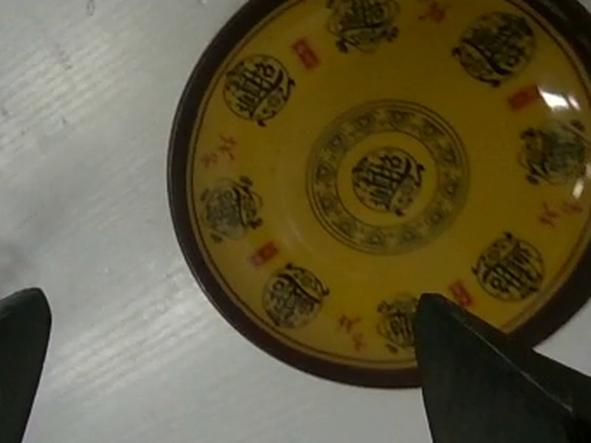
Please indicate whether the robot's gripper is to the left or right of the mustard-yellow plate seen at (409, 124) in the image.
left
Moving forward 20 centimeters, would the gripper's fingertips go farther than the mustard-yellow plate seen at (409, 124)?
Yes
